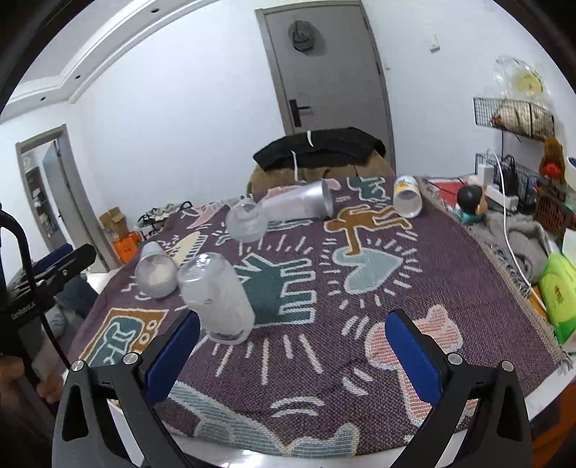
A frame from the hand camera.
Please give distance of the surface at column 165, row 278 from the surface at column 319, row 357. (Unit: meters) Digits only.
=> 0.297
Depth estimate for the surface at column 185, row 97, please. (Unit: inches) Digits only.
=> 55.6
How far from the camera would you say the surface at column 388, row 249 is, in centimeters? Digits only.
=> 34.2
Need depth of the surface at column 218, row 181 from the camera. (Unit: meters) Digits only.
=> 1.852
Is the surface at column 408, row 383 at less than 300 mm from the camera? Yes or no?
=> Yes
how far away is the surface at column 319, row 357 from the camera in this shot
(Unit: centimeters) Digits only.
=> 21.5
